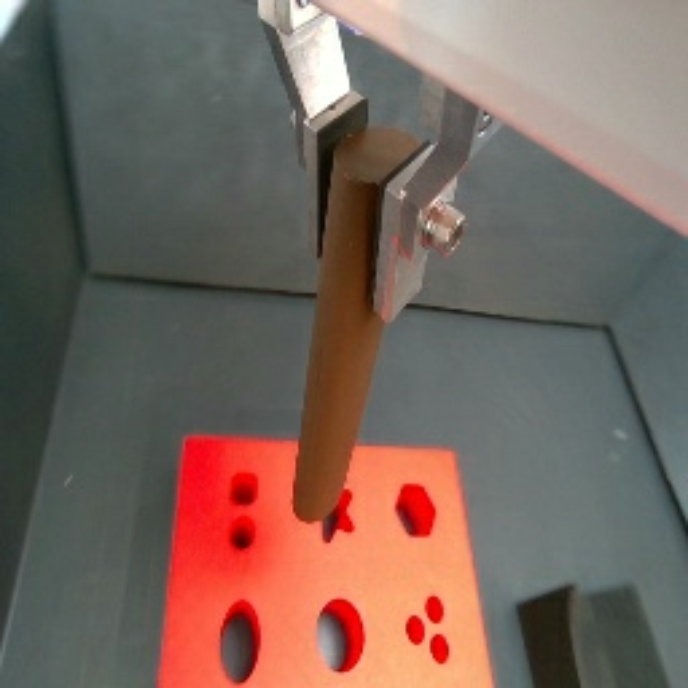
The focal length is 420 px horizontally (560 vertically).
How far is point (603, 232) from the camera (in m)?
0.53
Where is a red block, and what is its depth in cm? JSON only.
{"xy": [393, 563], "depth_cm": 32.3}
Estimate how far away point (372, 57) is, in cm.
42.9
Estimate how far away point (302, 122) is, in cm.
12.5
